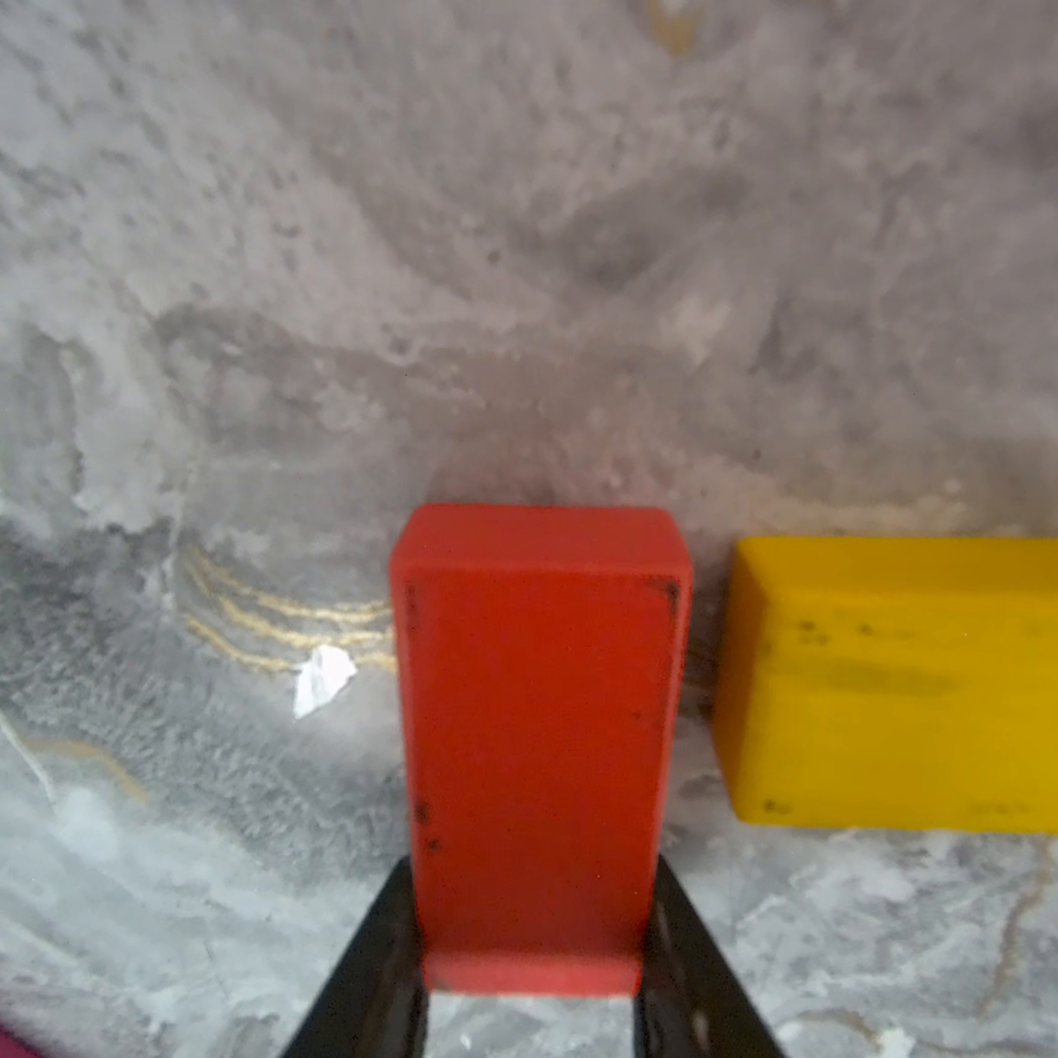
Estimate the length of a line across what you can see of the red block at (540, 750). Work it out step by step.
Real size ≈ 2.7 cm
Edge pixels: (406, 747), (669, 753)
Size in pixels = √((669 - 406)² + (753 - 747)²) = 263 px
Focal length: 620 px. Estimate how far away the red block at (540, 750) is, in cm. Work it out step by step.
Depth = focal length · real size / size in pixels = 620 · 2.7 / 263 = 6.4 cm
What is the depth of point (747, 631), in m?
0.067
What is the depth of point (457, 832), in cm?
6.8
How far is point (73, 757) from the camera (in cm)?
9.0
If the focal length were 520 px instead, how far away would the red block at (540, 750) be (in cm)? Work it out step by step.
Depth = focal length · real size / size in pixels = 520 · 2.7 / 263 = 5.3 cm
